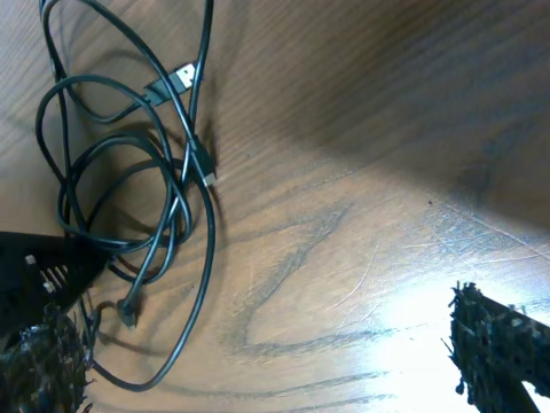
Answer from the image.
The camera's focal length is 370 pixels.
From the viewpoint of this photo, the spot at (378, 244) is 0.179 m away.
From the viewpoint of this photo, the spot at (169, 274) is 0.250 m away.
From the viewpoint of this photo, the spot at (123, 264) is 0.273 m away.
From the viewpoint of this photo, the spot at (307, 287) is 0.199 m away.
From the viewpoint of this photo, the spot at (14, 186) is 0.350 m away.
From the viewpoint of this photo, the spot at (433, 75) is 0.163 m away.
